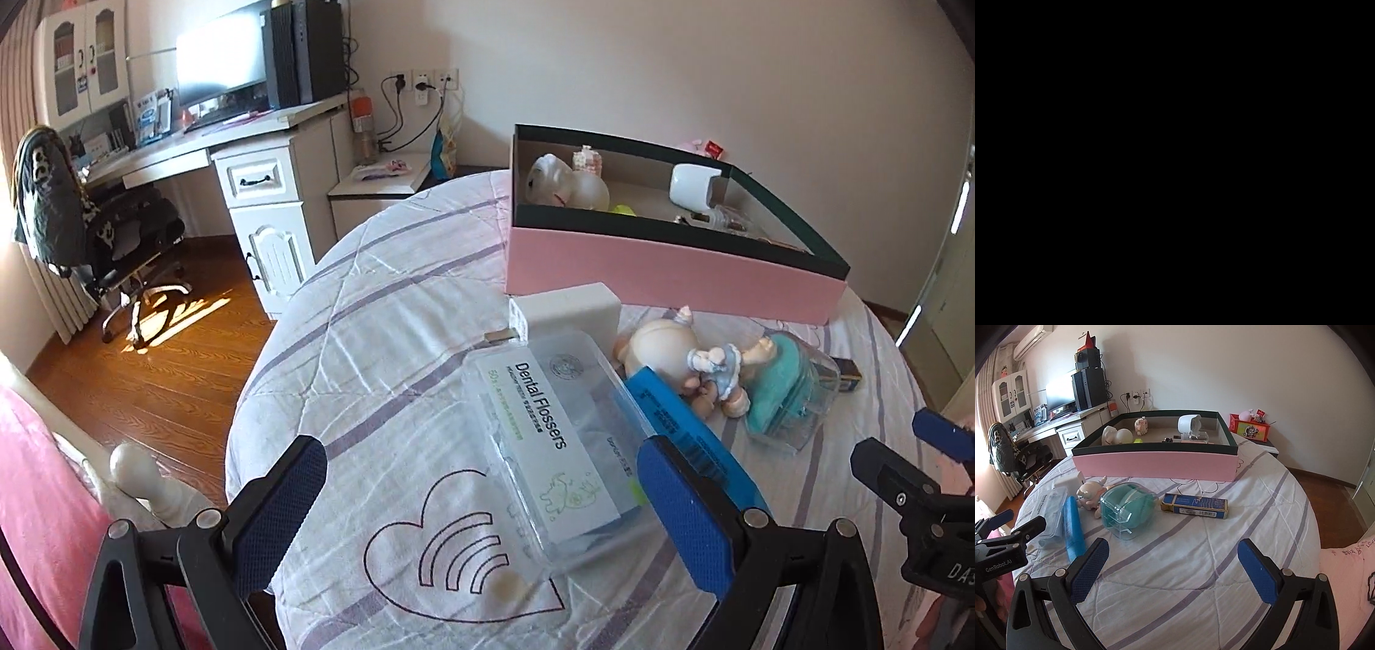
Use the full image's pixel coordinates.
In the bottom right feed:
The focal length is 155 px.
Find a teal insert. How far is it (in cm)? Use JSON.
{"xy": [1125, 510], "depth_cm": 14.4}
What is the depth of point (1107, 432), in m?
0.291
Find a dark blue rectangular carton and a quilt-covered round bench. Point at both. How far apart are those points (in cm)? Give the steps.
Dark blue rectangular carton: at (1195, 505), depth: about 17.9 cm
Quilt-covered round bench: at (1200, 562), depth: about 13.9 cm
Offset in the image plane: about 5.4 cm
Depth offset = 17.9 - 13.9 = 4.0 cm
Straight-line distance = sqrt(offset in the image plane^2 + depth offset^2) = sqrt(5.4^2 + 4.0^2) = 6.7 cm
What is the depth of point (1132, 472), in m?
0.245
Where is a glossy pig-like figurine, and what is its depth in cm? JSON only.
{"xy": [1090, 495], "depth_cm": 17.8}
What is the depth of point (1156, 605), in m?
0.108
